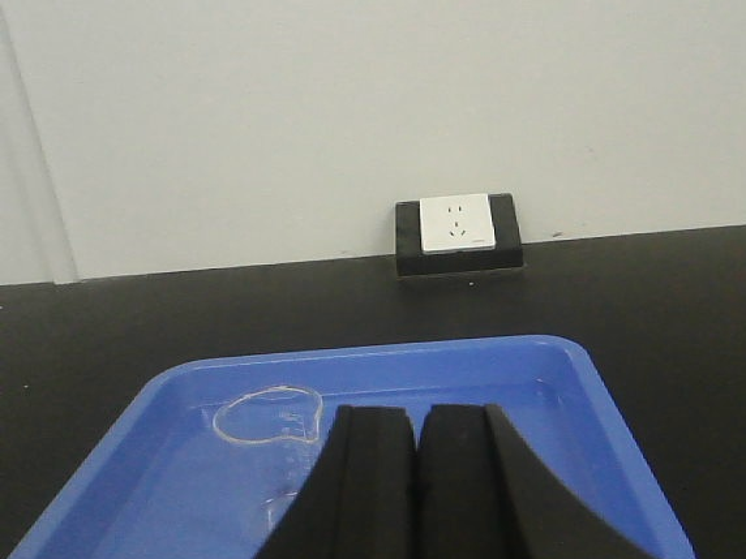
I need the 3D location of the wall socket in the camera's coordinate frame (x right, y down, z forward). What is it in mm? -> (51, -69, 770)
